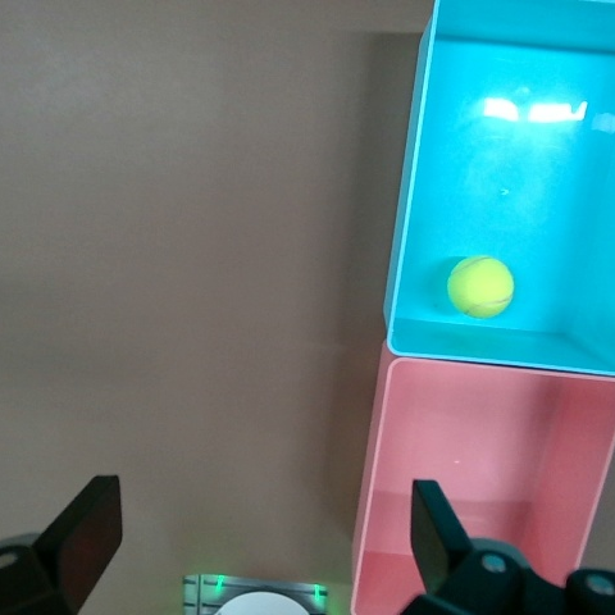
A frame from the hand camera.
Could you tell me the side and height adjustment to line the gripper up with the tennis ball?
19.3 centimeters to the right, then 4.8 centimeters up.
